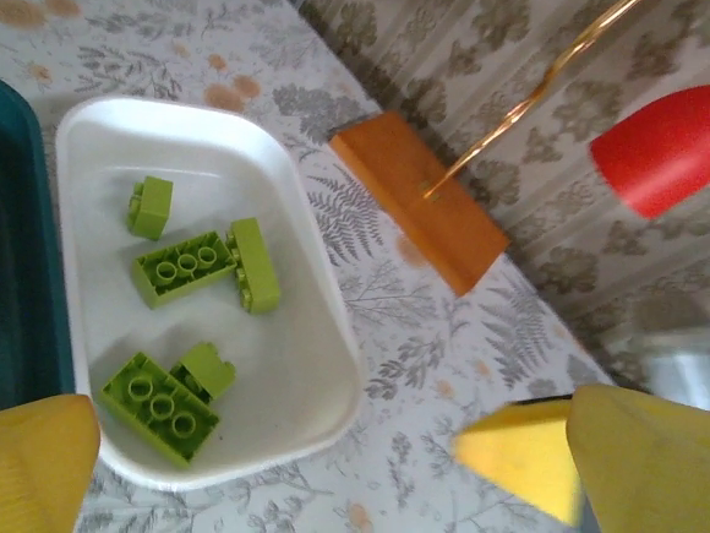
1. How far into the scene is the lime-green lego at [142, 395], counting from the camera? Roughly is fine.
Roughly 11 in.
